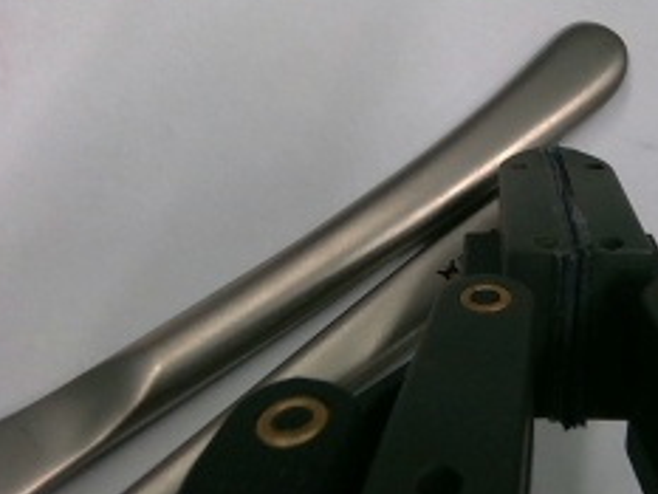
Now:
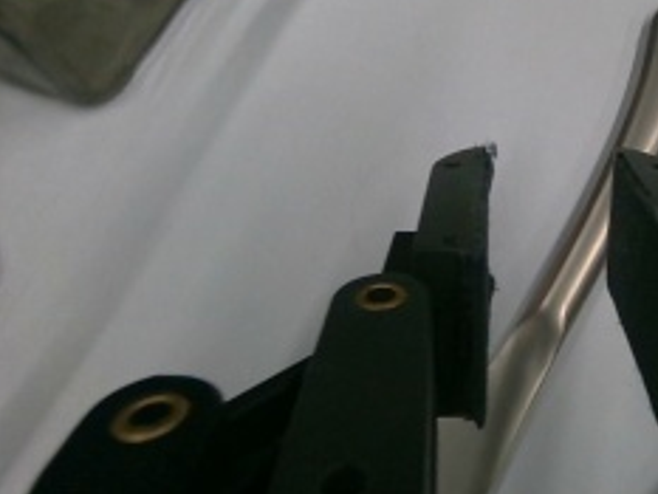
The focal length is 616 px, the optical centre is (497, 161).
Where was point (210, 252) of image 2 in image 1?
out of view
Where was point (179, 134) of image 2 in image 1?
out of view
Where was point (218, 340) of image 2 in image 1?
out of view
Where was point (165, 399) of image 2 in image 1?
on the gripper
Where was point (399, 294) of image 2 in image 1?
on the gripper
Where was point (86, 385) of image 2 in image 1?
out of view
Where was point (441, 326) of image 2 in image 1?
on the gripper
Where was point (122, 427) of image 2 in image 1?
on the gripper
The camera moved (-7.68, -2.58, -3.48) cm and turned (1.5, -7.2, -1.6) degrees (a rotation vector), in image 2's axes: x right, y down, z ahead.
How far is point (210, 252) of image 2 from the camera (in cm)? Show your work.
Same point in image 1: out of view, so can't triangulate
Depth ≈ 14.8 cm
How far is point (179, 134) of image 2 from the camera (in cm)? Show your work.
Same point in image 1: out of view, so can't triangulate
Depth ≈ 16.2 cm
